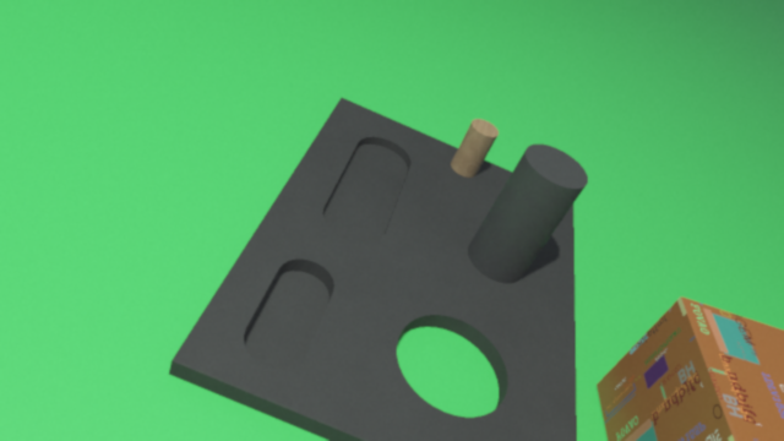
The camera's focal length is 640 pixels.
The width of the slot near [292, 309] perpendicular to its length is 2.4 cm.
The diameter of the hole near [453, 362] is 4.8 cm.
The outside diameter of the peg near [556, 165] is 3.0 cm.
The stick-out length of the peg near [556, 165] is 6.0 cm.
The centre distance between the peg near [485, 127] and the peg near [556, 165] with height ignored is 7.1 cm.
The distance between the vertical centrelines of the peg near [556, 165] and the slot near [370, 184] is 7.2 cm.
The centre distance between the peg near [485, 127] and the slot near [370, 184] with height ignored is 6.7 cm.
